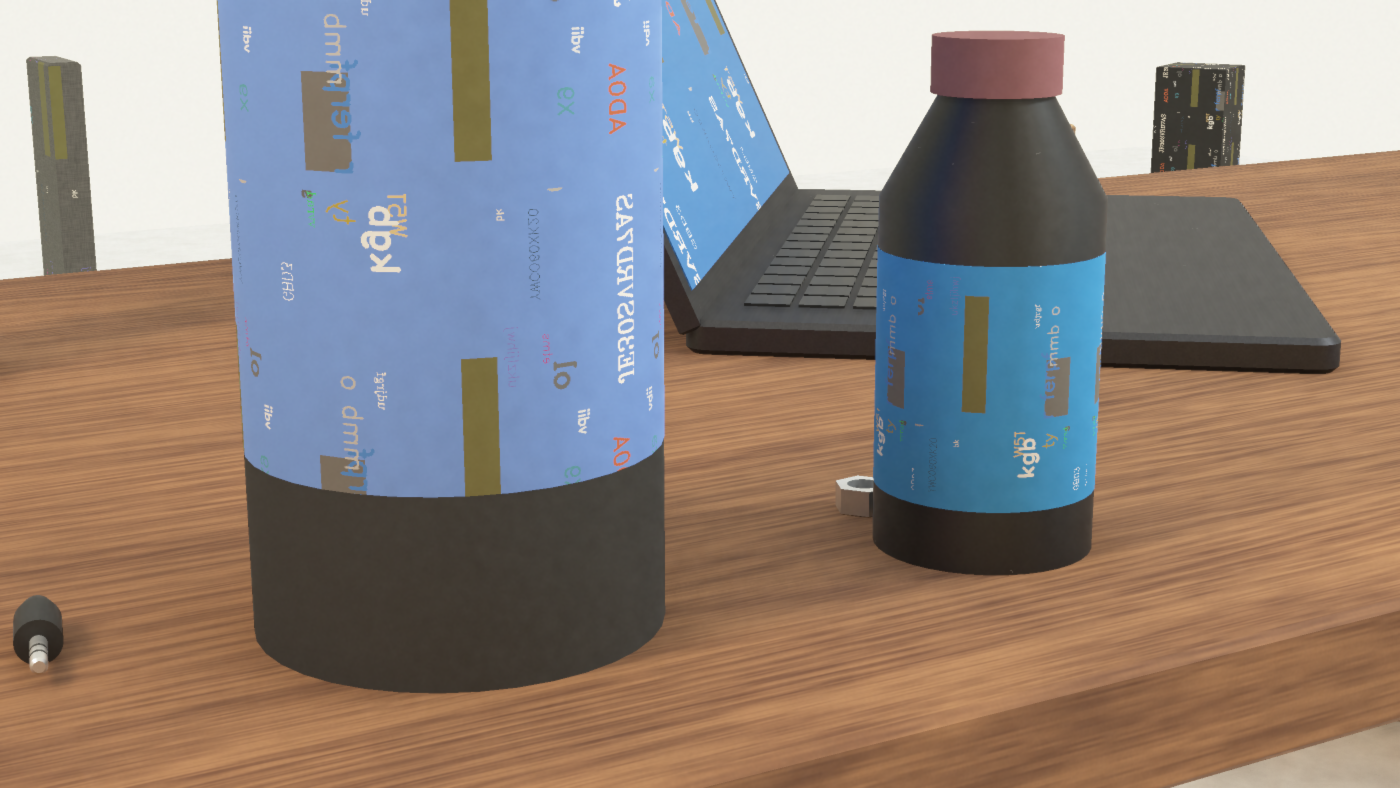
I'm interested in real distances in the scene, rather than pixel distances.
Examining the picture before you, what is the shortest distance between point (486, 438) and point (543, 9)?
81mm

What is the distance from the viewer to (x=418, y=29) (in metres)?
0.360

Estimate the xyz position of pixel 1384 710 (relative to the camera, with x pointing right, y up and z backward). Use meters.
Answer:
(0.152, -0.070, -0.445)

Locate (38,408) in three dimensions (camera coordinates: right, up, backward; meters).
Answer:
(-0.201, -0.004, -0.609)

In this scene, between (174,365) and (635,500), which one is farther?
(174,365)

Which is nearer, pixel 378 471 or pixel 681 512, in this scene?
pixel 378 471

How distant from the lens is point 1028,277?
442 millimetres

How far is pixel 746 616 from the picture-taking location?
43.2 cm

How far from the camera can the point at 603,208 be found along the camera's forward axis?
1.257 feet

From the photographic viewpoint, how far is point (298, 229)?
1.233ft

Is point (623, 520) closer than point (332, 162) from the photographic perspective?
No

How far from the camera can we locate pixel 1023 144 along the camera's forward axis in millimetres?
442

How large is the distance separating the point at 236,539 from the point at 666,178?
27.0 cm

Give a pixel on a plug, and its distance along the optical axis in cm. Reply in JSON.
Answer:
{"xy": [37, 632], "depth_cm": 40.4}

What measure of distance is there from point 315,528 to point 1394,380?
39.0 cm

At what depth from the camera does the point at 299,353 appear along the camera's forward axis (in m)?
0.382

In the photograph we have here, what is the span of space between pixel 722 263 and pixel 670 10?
0.148 metres

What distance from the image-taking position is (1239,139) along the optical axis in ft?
6.951
